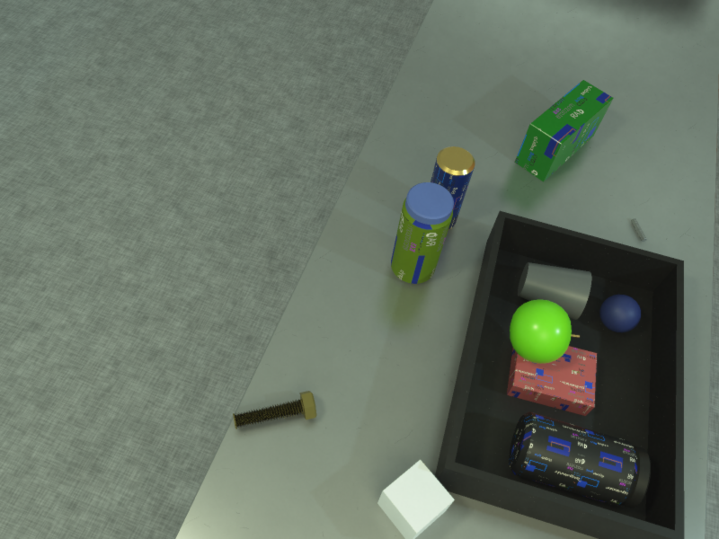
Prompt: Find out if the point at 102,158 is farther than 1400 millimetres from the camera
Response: Yep

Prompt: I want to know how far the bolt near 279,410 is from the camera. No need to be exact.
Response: About 772 millimetres

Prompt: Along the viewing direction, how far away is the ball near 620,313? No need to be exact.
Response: About 857 millimetres

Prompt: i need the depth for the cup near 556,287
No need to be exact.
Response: About 857 millimetres

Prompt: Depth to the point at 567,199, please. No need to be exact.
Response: About 1029 millimetres

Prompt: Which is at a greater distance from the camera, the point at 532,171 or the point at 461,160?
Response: The point at 532,171

